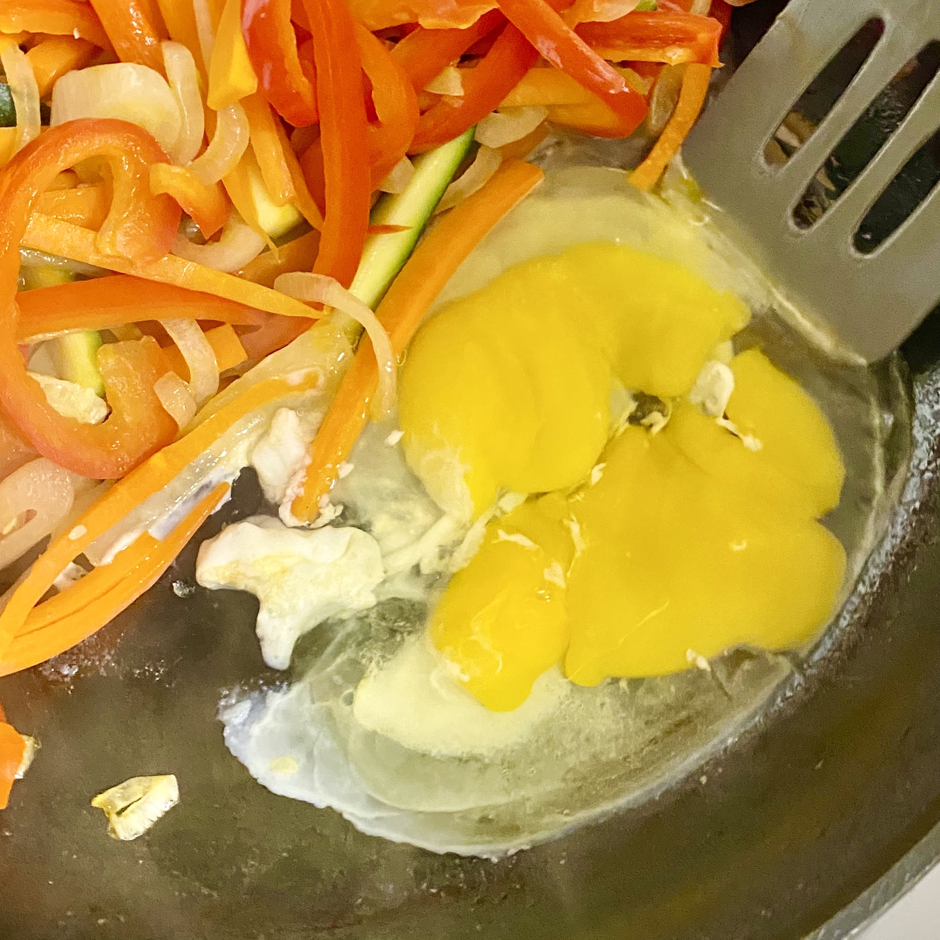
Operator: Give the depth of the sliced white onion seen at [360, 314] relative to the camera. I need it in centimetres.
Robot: about 25 centimetres
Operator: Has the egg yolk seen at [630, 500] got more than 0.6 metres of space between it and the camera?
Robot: no
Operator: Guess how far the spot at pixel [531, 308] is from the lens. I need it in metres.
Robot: about 0.27 metres
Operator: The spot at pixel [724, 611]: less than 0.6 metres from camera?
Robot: yes
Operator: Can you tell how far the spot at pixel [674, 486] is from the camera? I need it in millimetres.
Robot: about 260 millimetres
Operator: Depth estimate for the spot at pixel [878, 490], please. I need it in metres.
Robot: about 0.27 metres
